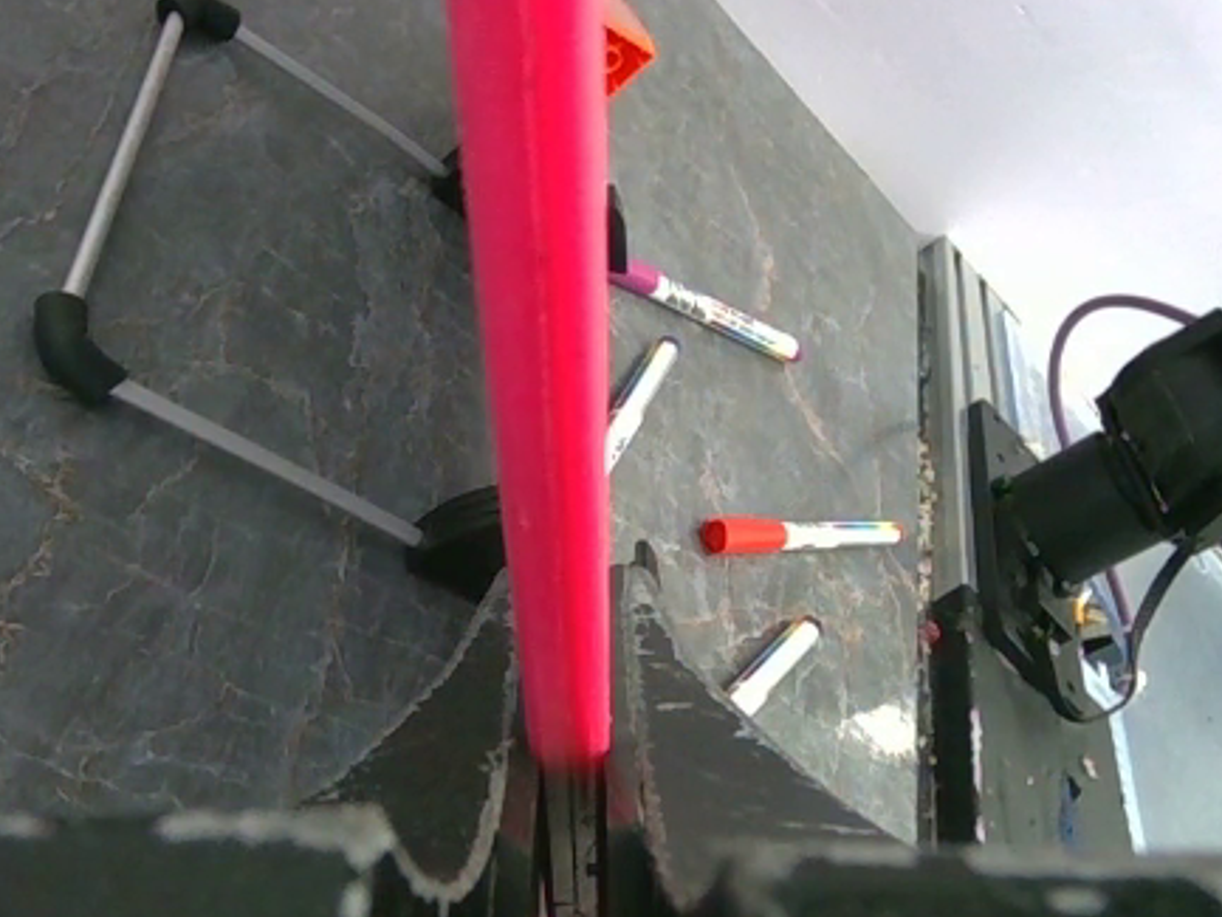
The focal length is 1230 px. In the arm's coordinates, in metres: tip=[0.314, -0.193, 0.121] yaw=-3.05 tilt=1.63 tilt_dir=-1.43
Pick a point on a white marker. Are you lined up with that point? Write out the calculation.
White marker: at (647, 376)
Spot straight below the gripper: (147, 897)
Gap right in the picture ~ 0.128 m
Gap up in the picture ~ 0.219 m
Picture right, in the arm's axes = (cos(yaw), sin(yaw)) = (cos(-3.05), sin(-3.05)) = (-0.996, -0.091)
Picture up, in the arm's axes = (-sin(yaw), cos(yaw)) = (0.091, -0.996)
Move = gap right * picture right + gap up * picture up = 0.128 * (-0.996, -0.091) + 0.219 * (0.091, -0.996) = (-0.108, -0.230) m
Target = tip + move = (0.314, -0.193) + (-0.108, -0.230) = (0.206, -0.423) m
Distance to move = sqrt((-0.108)**2 + (-0.230)**2) = 0.254 m
Lined up (within 0.02 m)? 0.254 >= 0.02, so no
